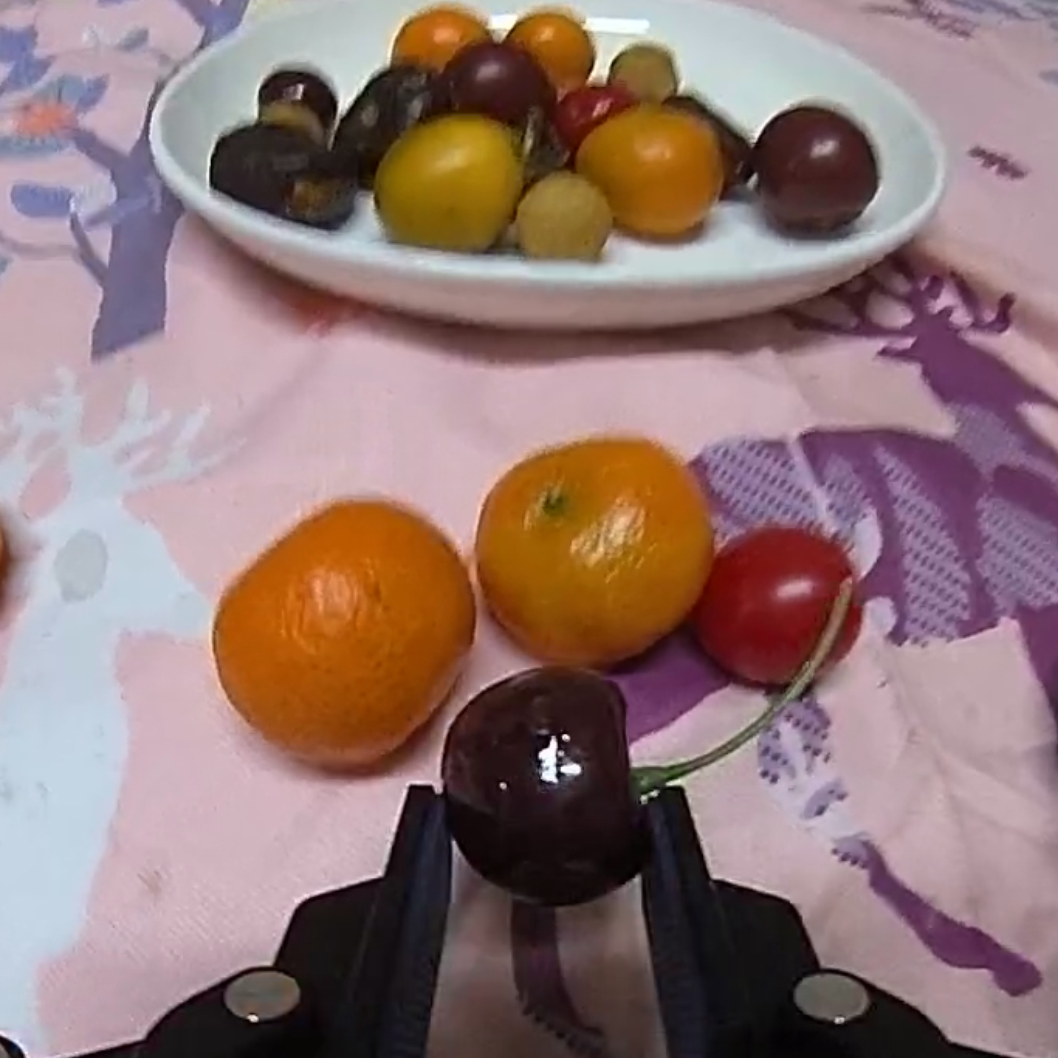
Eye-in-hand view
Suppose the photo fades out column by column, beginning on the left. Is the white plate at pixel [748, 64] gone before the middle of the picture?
no

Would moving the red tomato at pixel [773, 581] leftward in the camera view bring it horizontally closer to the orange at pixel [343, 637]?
yes

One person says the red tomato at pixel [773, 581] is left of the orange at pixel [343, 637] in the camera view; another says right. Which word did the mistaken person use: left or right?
left

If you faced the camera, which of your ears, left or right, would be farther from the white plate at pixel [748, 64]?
right

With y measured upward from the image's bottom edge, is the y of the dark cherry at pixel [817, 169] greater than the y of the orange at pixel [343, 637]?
yes

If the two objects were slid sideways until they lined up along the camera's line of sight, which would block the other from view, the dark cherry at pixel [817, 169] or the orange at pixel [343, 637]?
the orange

